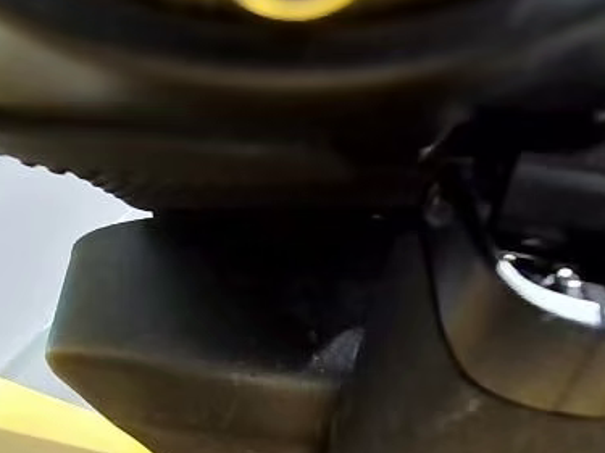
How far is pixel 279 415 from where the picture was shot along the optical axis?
0.075m

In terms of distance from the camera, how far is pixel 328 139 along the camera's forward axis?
0.184 ft

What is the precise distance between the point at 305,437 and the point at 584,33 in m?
0.065

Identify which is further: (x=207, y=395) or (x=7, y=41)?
(x=207, y=395)

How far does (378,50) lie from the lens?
49 mm

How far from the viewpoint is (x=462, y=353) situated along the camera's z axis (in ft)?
0.175

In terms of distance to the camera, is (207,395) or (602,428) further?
(207,395)

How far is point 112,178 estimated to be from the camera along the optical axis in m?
0.065

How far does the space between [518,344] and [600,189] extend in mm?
18

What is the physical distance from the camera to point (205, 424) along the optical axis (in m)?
0.080

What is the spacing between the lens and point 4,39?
0.165ft

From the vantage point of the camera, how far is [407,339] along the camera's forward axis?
59 mm

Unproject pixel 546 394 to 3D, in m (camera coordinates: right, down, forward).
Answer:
(0.027, 0.018, 0.051)

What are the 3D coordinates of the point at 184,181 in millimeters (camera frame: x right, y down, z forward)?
(-15, -5, 63)

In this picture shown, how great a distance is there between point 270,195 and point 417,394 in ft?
0.103

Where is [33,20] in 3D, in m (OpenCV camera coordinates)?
(-0.025, -0.019, 0.049)

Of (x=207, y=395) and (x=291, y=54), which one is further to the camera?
(x=207, y=395)

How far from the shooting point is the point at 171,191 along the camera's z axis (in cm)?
6.8

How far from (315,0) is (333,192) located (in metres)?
0.022

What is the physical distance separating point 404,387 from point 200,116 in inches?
1.57
